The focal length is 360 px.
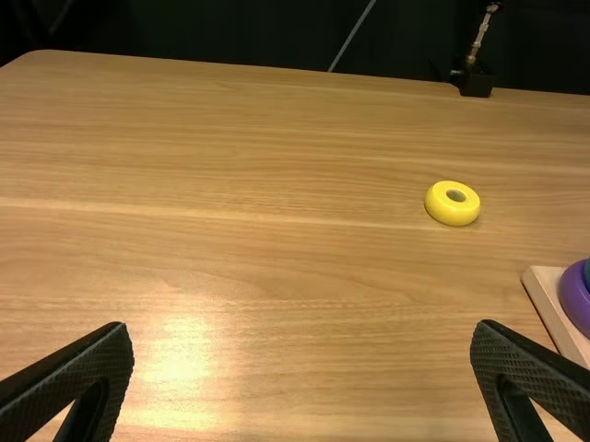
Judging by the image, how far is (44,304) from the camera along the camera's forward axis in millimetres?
233

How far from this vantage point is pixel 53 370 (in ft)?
0.207

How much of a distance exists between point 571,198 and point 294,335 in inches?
13.11

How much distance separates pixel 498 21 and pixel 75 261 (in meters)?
0.725

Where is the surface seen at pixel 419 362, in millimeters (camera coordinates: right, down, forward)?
(76, 90, 225)

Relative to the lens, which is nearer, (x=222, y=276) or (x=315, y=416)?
(x=315, y=416)

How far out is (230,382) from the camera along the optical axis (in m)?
0.206

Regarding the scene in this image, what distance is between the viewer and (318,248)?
0.955 ft

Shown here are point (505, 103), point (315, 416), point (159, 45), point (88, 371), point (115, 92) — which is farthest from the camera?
point (159, 45)

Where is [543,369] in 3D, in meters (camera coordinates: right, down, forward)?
(0.044, 0.027, 0.064)

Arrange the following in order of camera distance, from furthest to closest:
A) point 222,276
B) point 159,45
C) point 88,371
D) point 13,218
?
1. point 159,45
2. point 13,218
3. point 222,276
4. point 88,371

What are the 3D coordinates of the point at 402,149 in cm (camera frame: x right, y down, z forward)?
(12.0, -8.0, 41.6)

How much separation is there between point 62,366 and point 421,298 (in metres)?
0.240

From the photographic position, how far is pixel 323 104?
48.6cm

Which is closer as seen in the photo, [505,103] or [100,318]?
[100,318]

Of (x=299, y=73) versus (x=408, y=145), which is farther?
(x=299, y=73)

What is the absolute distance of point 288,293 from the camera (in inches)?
10.09

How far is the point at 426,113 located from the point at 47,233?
0.456 m

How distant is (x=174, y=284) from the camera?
253mm

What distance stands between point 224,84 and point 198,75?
0.047m

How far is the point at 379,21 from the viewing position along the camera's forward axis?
23.14 inches

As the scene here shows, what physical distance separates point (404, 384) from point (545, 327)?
0.392ft

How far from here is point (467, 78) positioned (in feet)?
1.762
